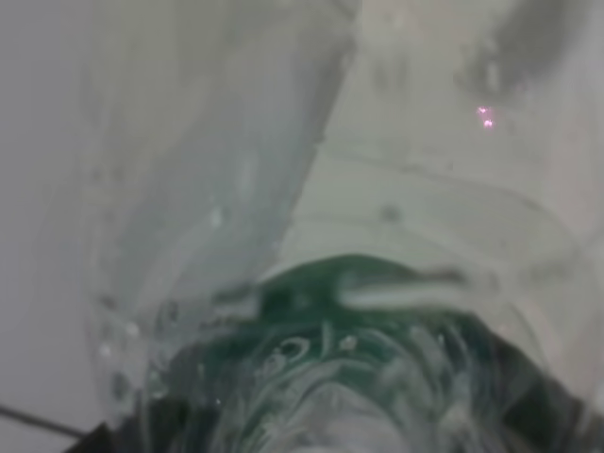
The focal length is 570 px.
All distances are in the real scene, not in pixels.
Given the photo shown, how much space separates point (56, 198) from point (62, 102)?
0.060 m

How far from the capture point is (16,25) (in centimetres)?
34.7

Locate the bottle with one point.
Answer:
(311, 237)

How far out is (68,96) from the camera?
358 millimetres

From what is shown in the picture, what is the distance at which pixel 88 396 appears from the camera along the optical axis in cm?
40.1

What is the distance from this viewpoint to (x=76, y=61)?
35.6cm

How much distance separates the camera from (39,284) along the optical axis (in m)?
0.386

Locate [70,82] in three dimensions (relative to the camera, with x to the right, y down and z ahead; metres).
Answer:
(-0.142, -0.086, 0.357)

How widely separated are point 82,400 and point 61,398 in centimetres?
1.4

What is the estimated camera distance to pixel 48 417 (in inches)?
15.50

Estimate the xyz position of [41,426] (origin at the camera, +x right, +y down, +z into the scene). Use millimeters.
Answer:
(-176, 138, 391)

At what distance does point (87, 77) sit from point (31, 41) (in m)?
0.038

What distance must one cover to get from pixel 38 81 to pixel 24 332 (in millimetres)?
164

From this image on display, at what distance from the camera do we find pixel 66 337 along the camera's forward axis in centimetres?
39.3

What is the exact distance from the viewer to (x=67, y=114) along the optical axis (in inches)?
14.12
